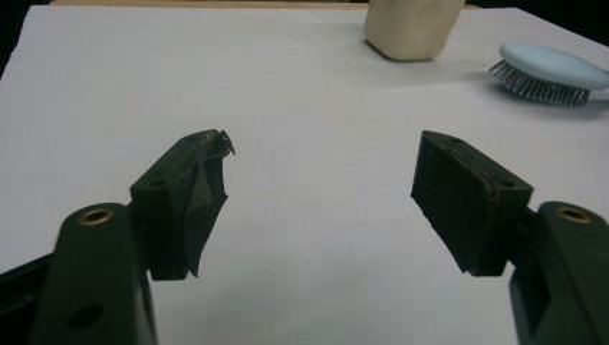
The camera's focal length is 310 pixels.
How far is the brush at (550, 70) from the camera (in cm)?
31.6
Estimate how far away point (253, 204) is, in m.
0.176
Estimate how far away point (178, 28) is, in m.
0.346
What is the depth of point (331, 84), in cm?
29.6
